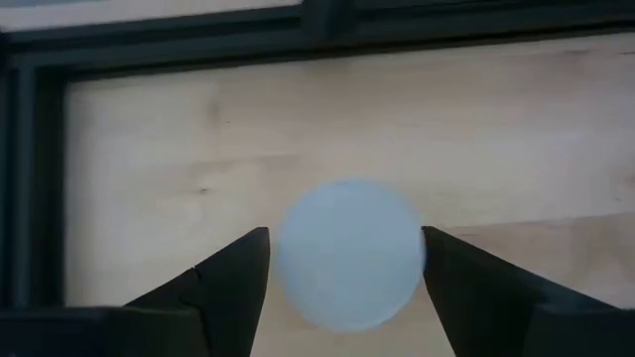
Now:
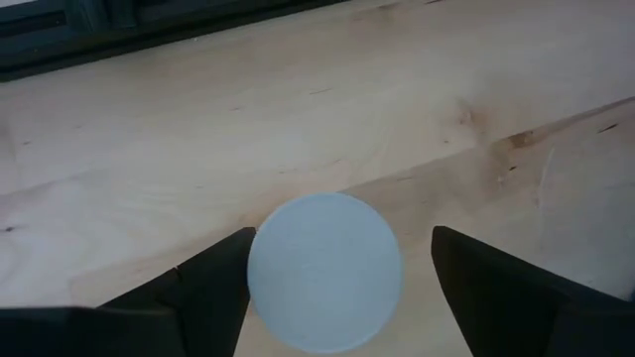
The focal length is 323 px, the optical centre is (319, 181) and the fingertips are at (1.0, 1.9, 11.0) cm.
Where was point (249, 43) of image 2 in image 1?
[434, 66]
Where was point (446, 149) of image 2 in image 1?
[616, 206]
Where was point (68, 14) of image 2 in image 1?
[303, 20]
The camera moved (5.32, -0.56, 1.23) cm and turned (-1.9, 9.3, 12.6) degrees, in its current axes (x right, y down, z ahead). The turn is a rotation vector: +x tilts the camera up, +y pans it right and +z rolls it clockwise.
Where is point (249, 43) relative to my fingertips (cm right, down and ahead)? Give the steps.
In image 1: (434, 66)
Lens distortion: small
Without the rotation = (434, 66) rotated by (1.9, -9.3, -12.6) degrees = (351, 42)
Shift in x = 351 - 249 = 102 px
Pixels from centre = 351 - 319 = 32 px
Depth = (focal length × move right - pixels from centre × move ahead) / shift = (323 × 5.32 - 32 × 1.23) / 102 = (1718.36 - 39.36) / 102 = 1679 / 102 = 16.5 cm
Right of the camera ≈ -3.6 cm
Down from the camera ≈ -7.2 cm
From the fingertips = (right, down, depth) - fingertips = (-3.6, -7.2, 16.5) - (1.0, 1.9, 11.0) = (-4.6, -9.1, 5.5) cm
Between the fingers? no
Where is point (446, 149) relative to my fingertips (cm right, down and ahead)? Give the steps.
In image 1: (616, 206)
Lens distortion: small
Without the rotation = (616, 206) rotated by (1.9, -9.3, -12.6) degrees = (529, 141)
Shift in x = 529 - 446 = 83 px
Pixels from centre = 529 - 319 = 210 px
Depth = (focal length × move right - pixels from centre × move ahead) / shift = (323 × 5.32 - 210 × 1.23) / 83 = (1718.36 - 258.3) / 83 = 1460.06 / 83 = 17.6 cm
Right of the camera = (x - centre x) × depth / focal length = (446 - 319) × 17.6 / 323 = 6.9 cm
Down from the camera = (y - centre y) × depth / focal length = (149 - 181) × 17.6 / 323 = -1.7 cm
From the fingertips = (right, down, depth) - fingertips = (6.9, -1.7, 17.6) - (1.0, 1.9, 11.0) = (5.9, -3.6, 6.6) cm
Between the fingers? no
